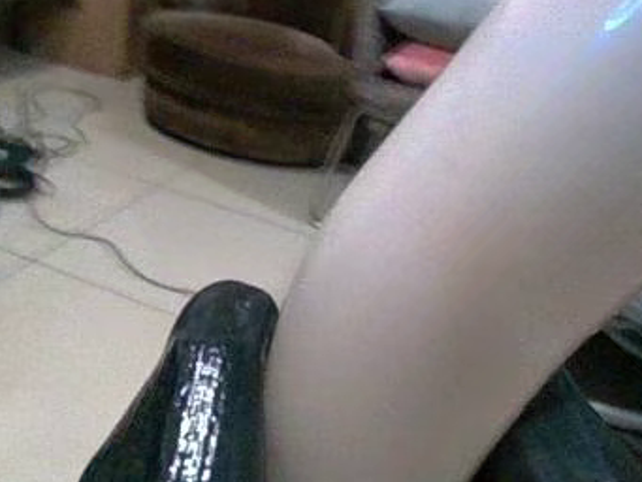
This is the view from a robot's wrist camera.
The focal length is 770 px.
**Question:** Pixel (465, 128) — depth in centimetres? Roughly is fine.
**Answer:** 6 cm.

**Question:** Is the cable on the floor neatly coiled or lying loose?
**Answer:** Lying loose

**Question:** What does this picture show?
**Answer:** A bare limb and a shiny black object are close to the camera, with a tiled floor, loose cables and a round brown padded seat behind them.

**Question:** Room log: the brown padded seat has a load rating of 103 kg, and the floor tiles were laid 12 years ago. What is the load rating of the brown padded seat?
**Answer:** The brown padded seat has a load rating of 103 kg.

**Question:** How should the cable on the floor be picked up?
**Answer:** Gently, without yanking or snagging it

